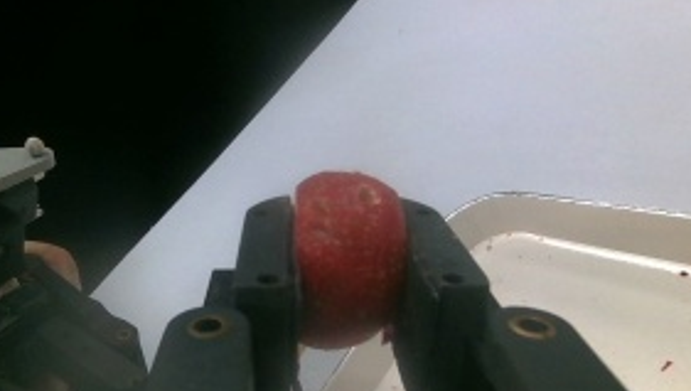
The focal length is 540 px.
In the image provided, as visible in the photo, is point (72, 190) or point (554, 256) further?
point (72, 190)

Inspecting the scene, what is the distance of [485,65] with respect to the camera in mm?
341

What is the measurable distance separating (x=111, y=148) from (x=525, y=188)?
0.912 meters

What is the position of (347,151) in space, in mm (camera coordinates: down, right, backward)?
(-30, 1, -369)

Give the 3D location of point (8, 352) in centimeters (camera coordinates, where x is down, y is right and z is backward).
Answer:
(5.2, -11.1, -16.3)

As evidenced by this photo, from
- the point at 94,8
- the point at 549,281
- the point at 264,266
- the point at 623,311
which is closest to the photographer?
the point at 264,266

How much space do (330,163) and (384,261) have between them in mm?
286

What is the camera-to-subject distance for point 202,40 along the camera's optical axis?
3.312 ft

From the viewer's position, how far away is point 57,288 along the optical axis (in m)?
0.180

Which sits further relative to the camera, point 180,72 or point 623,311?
point 180,72

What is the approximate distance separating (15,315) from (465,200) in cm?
20.1

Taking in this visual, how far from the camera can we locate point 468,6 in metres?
0.409

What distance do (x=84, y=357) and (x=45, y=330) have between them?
19 millimetres

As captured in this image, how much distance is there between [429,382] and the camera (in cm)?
8.0

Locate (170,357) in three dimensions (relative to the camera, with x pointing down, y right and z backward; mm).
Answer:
(19, -21, -62)

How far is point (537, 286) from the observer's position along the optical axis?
21.0cm

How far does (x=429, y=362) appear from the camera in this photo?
8.0 centimetres

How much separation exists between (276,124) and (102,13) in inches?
26.08

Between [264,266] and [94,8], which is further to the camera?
[94,8]

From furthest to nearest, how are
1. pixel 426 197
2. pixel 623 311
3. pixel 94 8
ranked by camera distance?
pixel 94 8, pixel 426 197, pixel 623 311

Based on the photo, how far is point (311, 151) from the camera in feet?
1.318

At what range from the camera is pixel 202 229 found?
1.381 ft
